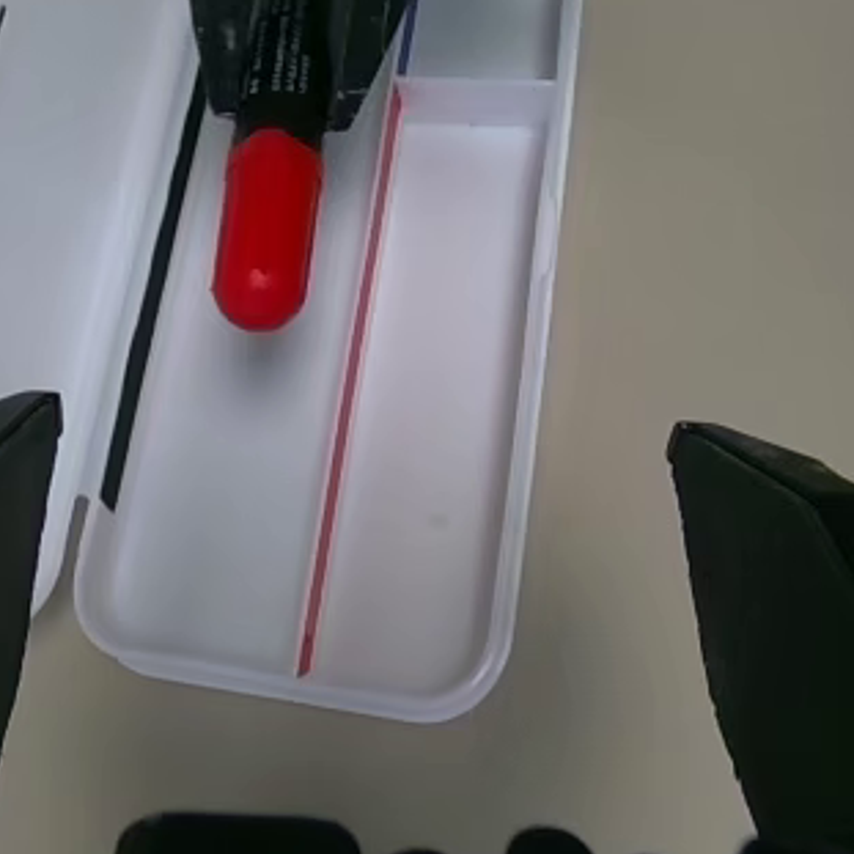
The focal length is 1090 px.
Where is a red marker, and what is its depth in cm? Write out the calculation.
Pixel: (284, 105)
Opposite edges: (250, 56), (331, 66)
Size in the image = √((331 - 250)² + (66 - 56)²) = 82 px
Real size ≈ 1.5 cm
Depth = focal length · real size / size in the image = 1090 · 1.5 / 82 = 19.9 cm
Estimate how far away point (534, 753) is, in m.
0.203
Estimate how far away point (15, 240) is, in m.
0.225
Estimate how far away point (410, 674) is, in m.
0.211
